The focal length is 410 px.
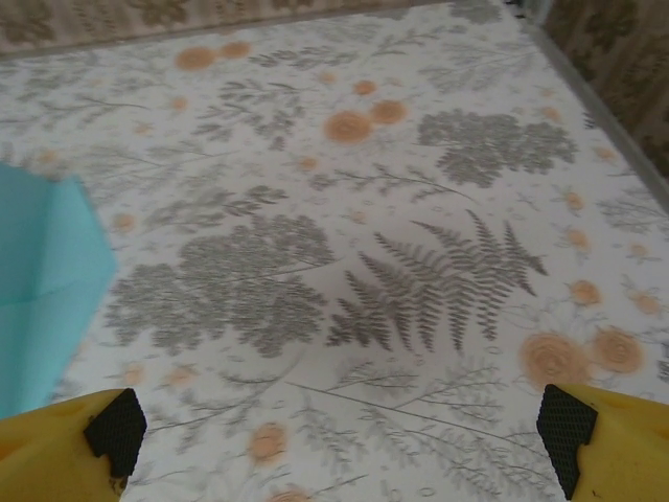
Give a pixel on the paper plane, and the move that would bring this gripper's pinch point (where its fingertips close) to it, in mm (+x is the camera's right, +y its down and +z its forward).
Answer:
(42, 283), offset (-205, -13, 185)

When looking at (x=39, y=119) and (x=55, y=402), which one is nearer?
(x=55, y=402)

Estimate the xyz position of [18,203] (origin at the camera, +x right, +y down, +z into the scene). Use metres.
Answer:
(-0.226, -0.033, 0.285)

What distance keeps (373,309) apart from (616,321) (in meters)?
0.156

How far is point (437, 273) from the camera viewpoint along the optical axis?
0.279 metres

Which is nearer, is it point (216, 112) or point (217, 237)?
point (217, 237)

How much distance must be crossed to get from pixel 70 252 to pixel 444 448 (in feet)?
0.923

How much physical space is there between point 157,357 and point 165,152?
0.176m

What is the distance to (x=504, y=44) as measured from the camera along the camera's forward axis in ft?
1.352

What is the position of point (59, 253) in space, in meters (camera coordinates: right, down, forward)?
(-0.200, 0.002, 0.290)

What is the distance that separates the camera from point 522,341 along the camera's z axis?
0.254 metres

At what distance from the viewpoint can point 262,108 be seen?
1.204 feet

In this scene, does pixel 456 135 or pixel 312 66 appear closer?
pixel 456 135

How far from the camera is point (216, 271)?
0.925 ft

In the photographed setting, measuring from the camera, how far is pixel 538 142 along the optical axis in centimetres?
34.1

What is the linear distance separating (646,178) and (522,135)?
0.330 ft

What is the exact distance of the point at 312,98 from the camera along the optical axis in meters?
0.372

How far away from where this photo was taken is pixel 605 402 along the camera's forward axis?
0.080 metres
